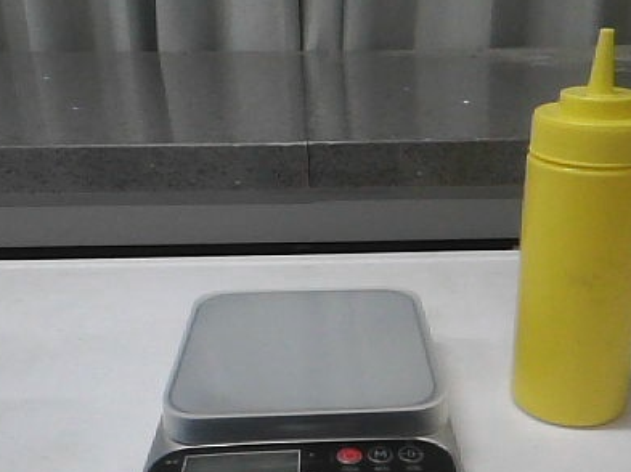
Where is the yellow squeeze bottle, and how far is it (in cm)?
(594, 154), 36.8 cm
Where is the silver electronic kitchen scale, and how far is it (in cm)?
(302, 435), 37.8 cm
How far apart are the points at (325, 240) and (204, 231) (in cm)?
10.2
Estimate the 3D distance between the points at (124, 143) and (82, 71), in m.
0.734
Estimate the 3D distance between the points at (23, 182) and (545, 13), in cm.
91.6
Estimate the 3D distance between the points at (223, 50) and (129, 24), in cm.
14.6
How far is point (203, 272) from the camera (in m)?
0.627
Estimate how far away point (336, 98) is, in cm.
123.2
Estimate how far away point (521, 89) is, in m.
1.295
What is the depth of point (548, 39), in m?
1.250
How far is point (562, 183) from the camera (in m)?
0.378
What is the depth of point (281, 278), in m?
0.617
